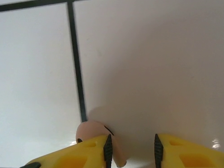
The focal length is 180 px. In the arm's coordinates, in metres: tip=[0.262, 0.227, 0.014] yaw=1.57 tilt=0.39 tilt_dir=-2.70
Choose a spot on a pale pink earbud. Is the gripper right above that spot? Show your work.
Pale pink earbud: at (92, 131)
Spot straight below the gripper: (134, 139)
Error right in the picture ≈ -0.023 m
Error up in the picture ≈ 0.006 m
Picture right, in the arm's axes = (cos(yaw), sin(yaw)) = (cos(1.57), sin(1.57)) = (0.001, 1.000)
Picture up, in the arm's axes = (-sin(yaw), cos(yaw)) = (-1.000, 0.001)
Move = error right × picture right + error up × picture up = -0.023 × (0.001, 1.000) + 0.006 × (-1.000, 0.001) = (-0.006, -0.023) m
Target = tip + move = (0.262, 0.227) + (-0.006, -0.023) = (0.256, 0.204) m
Length of the move = √((-0.006)² + (-0.023)²) = 0.024 m
Lined up (within 0.02 m)? 0.024 ≥ 0.02, so no
